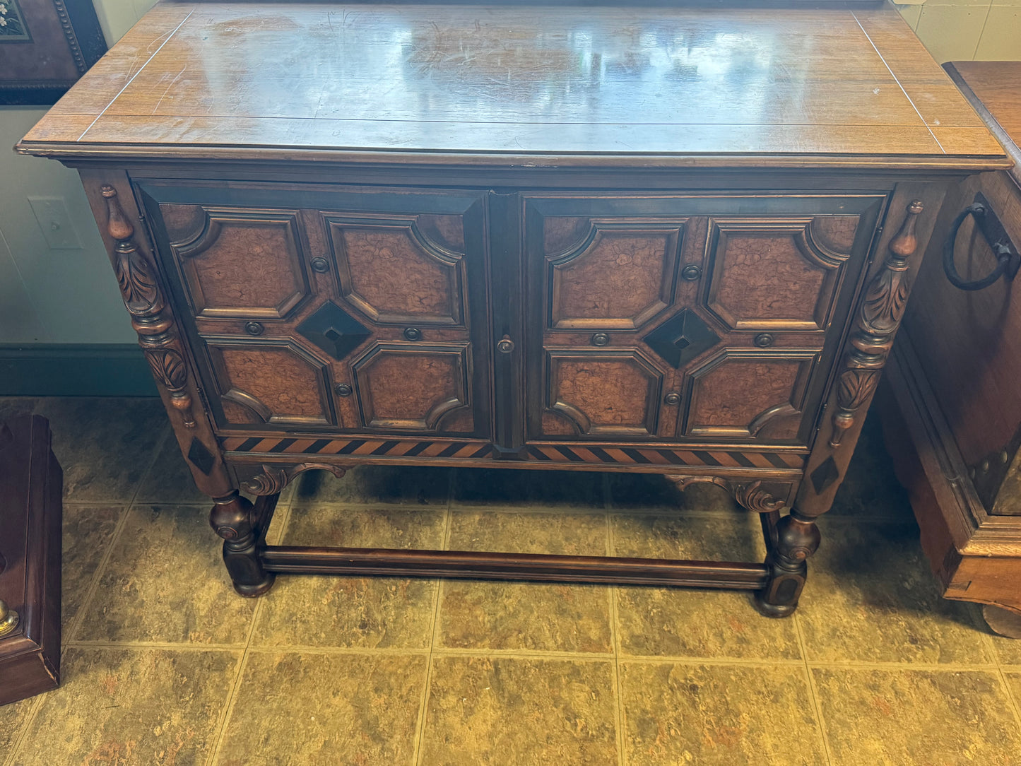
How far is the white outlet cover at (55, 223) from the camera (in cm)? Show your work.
Edges: (29, 197), (82, 247)
Physical span ≈ 18.0 cm
Span in pixels = √((82 − 29)² + (247 − 197)²) = 73 px
Focal length ≈ 780 px
Depth = focal length × physical span / span in pixels = 780 × 18.0 / 73 = 192.3 cm
